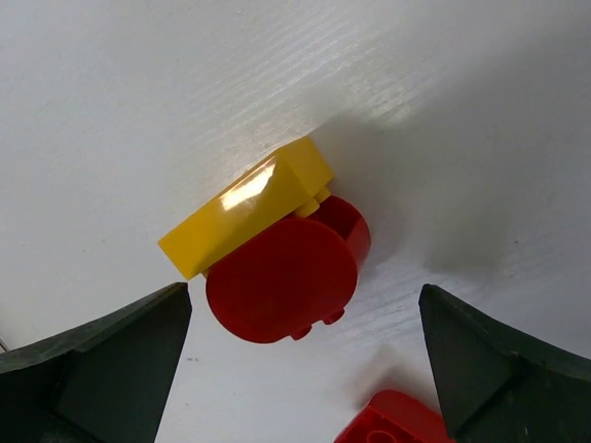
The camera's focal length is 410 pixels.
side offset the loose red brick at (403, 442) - Right 1.6 in
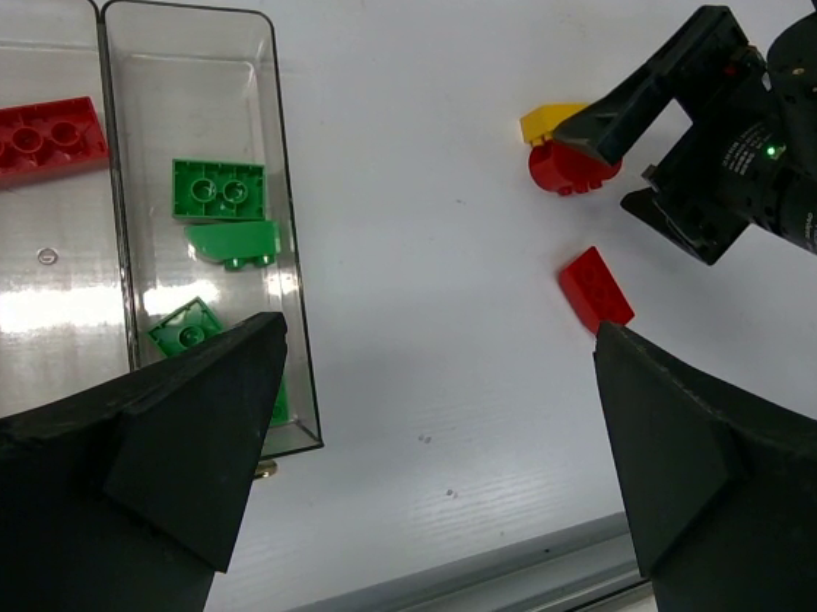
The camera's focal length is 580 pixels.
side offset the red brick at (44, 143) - Left 7.9 in
